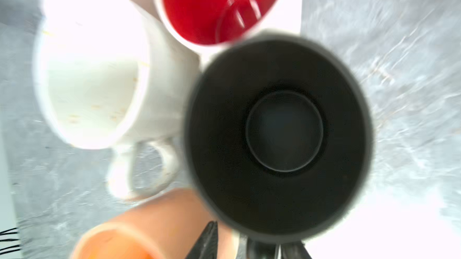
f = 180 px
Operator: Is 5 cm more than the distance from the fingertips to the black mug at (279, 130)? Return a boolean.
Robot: False
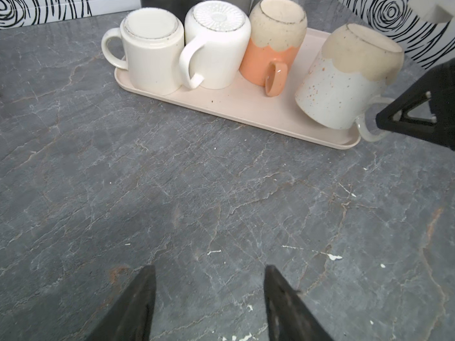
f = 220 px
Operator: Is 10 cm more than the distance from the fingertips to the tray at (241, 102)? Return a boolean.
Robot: False
